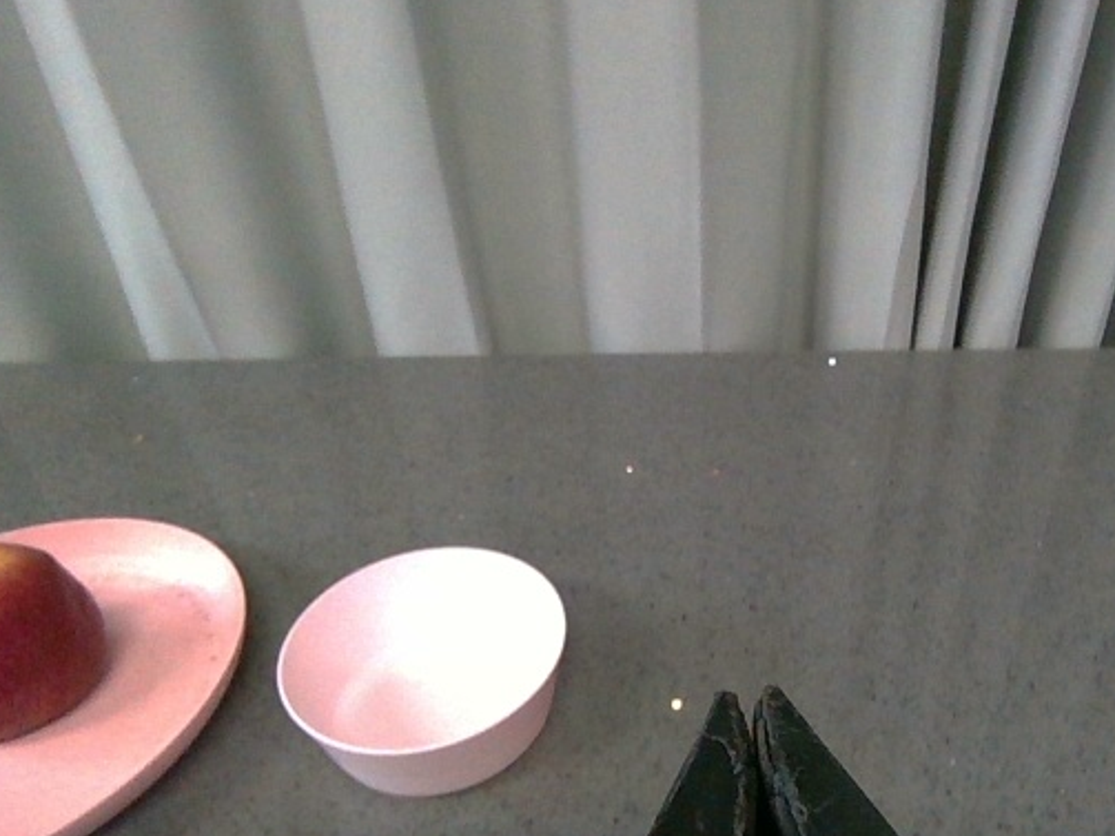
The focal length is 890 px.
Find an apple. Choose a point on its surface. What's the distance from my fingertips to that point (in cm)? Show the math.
Where the fingertips would meet: pixel (748, 714), depth ≈ 10.0 cm
Apple: pixel (36, 622), depth ≈ 37.6 cm
Ahead = object depth - fingertip depth = 37.6 - 10.0 = 27.6 cm
Right of the fingertips ≈ -28.5 cm
Down from the fingertips ≈ 2.3 cm
Total distance = √(ahead² + right² + down²) = √(27.6² + (-28.5)² + 2.3²) = 39.7 cm
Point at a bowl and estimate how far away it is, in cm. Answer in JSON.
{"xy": [420, 666], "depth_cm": 42.5}
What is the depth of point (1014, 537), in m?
0.509
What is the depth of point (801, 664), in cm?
42.5
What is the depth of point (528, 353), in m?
0.755
